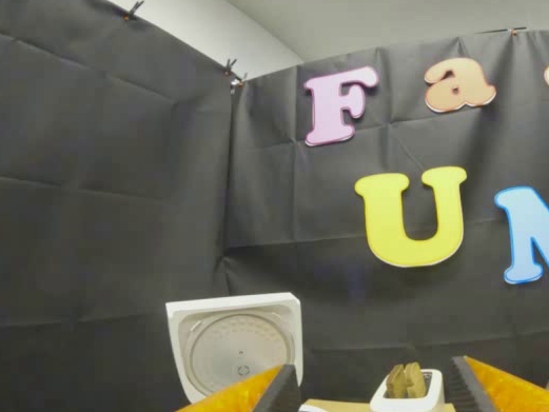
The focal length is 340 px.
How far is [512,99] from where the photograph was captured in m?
0.858

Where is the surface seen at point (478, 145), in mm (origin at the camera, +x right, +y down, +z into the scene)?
(623, -225, 892)

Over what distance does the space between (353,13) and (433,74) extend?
204.0 centimetres

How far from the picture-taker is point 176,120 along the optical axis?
1240 millimetres

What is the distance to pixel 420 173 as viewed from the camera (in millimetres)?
974

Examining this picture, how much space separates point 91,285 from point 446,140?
3.929 ft

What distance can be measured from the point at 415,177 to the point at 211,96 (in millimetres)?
963

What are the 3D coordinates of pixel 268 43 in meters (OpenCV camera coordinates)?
(-0.159, -1.765, 2.928)

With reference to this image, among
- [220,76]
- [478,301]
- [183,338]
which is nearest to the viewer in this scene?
[183,338]

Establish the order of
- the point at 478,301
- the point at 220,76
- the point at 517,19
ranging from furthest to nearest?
the point at 517,19
the point at 220,76
the point at 478,301

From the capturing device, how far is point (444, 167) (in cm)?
93.9

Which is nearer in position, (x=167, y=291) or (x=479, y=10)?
(x=167, y=291)

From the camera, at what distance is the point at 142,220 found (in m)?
1.056

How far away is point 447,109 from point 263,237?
0.821 metres

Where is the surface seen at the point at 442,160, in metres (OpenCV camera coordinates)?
(0.515, -0.168, 0.947)

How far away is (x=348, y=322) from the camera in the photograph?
0.973 m

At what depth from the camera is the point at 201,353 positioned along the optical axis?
0.549 m

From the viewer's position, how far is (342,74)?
1.252 m

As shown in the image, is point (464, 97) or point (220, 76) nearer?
point (464, 97)

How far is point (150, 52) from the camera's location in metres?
1.153

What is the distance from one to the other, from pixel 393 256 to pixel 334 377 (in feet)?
1.627

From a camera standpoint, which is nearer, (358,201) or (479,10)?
(358,201)

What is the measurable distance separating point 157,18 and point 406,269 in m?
2.349
